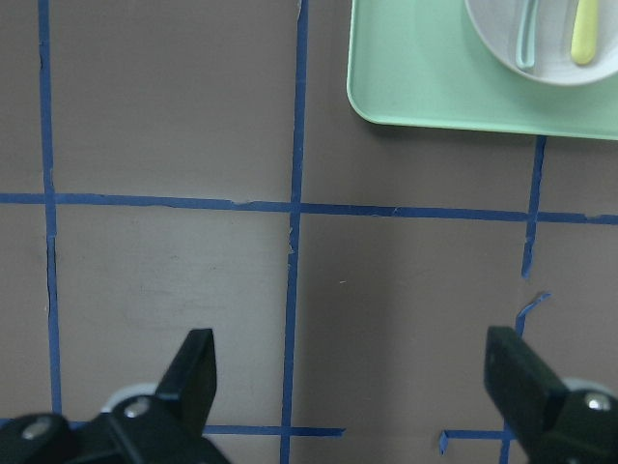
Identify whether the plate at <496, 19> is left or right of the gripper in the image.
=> right
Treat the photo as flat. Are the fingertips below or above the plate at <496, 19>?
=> below
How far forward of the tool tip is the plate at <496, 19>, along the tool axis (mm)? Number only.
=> 314
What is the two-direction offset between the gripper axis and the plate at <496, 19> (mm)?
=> right: 152, then up: 178
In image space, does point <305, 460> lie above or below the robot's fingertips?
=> below
